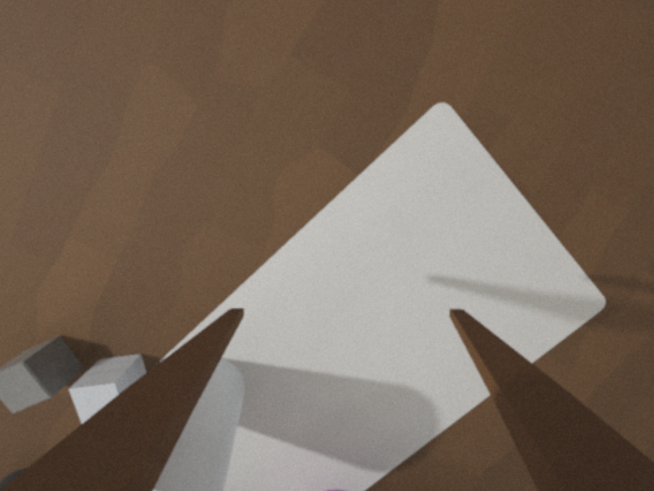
Between the point at 85,117 and the cube @ 105,382, what's the distance?
Answer: 170 millimetres
Between the point at 567,139 and the cup @ 197,466, what's the distance?
Answer: 288 millimetres
Between the point at 533,285 and the point at 396,115, what's the distance?
Answer: 160 millimetres
Between the point at 477,86 and the point at 85,363, what's the distance?
Answer: 337 millimetres
Which sits closer to the camera, the cup @ 197,466 or the point at 85,363, in this frame?
Answer: The cup @ 197,466
For this image, is the cube @ 105,382 less than 300 millimetres away from the camera?
Answer: Yes
